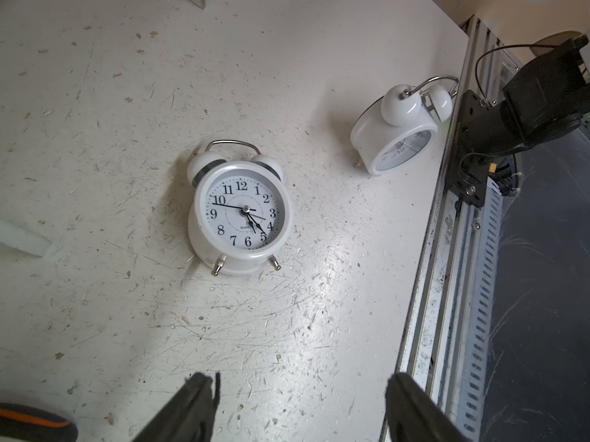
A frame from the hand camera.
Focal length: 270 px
What is the up/down distance the TCP must travel in the tool frame to align with the round white twin-bell alarm clock seen at <396, 127>? (Unit: centimeters) Leave out the unit. Count up as positive. -> +6.1
how far do the fingers have to go forward to get to the round white twin-bell alarm clock seen at <396, 127>
(Unit: centimeters) Leave out the unit. -> 21.0
Must the jaws be moved left so they line up with the round white twin-bell alarm clock seen at <396, 127>? -> nope
